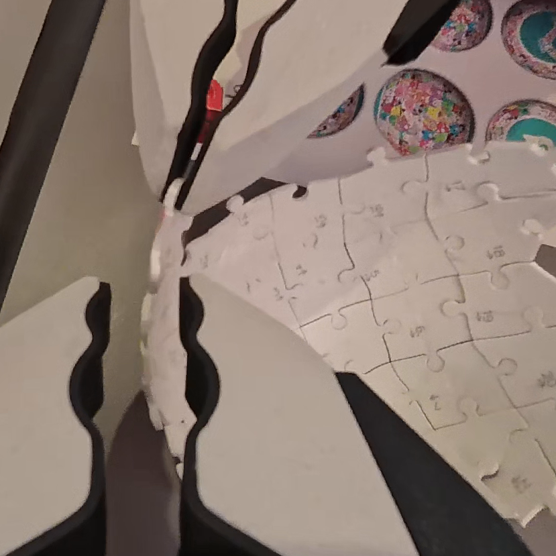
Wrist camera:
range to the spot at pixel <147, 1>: 12.5cm.
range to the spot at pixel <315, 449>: 8.1cm.
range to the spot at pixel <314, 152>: 24.9cm.
